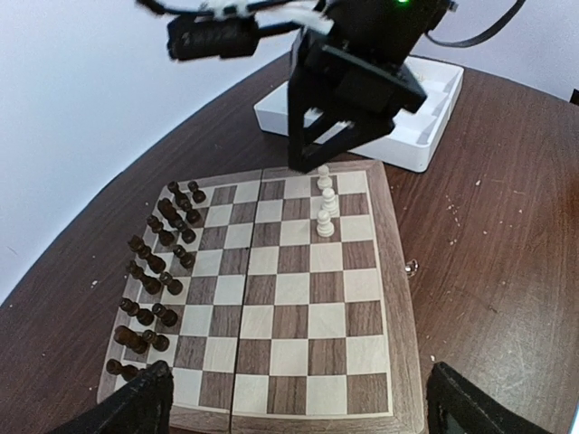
Is the spot at (305, 379) farther from the camera than the spot at (143, 231), or is it the other way around?
a: the spot at (143, 231)
b: the spot at (305, 379)
a: the spot at (143, 231)

Say how far the spot at (305, 379) is from the spot at (484, 192).
a: 1.04 m
b: 0.29 m
c: 0.55 m
b: 0.29 m

I'd like to know the distance between the spot at (171, 364) and the spot at (197, 247).
a: 0.29 m
b: 0.19 m
c: 0.12 m
c: 0.12 m

Which one is closer to the lens, the spot at (517, 193) or the spot at (110, 170), in this image?
a: the spot at (517, 193)
b: the spot at (110, 170)
a: the spot at (517, 193)

For the spot at (484, 192) and the spot at (171, 364), which is farther from the camera?
a: the spot at (171, 364)
b: the spot at (484, 192)
b: the spot at (484, 192)

Estimate how far from the lens the spot at (197, 247) is.
a: 0.65 m
b: 0.31 m
b: 0.31 m

Say how far the spot at (517, 193) is from the spot at (110, 170).
a: 0.42 m
b: 0.65 m
b: 0.65 m

